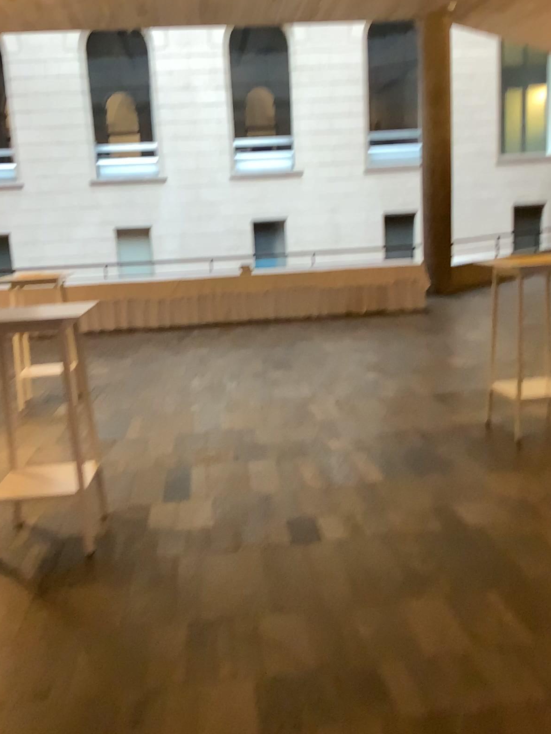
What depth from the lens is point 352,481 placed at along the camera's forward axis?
4.53m

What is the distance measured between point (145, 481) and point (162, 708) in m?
2.28

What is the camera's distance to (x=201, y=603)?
124 inches

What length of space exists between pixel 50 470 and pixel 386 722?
2.31 m

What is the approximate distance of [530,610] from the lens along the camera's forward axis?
2993mm

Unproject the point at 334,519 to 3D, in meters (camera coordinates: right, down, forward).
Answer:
(0.31, 0.81, 3.96)

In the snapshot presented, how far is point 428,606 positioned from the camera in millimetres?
3041

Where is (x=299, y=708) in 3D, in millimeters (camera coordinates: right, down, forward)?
(77, 1111, 2454)

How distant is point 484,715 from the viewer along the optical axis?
7.82ft

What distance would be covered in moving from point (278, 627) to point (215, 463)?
2098 mm

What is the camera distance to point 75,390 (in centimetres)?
376

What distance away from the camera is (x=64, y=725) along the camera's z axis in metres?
2.43

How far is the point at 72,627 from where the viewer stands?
3.03 m

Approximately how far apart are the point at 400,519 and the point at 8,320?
2.22 metres

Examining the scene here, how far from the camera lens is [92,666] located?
275 centimetres

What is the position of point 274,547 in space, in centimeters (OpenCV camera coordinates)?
(0, 88, 366)
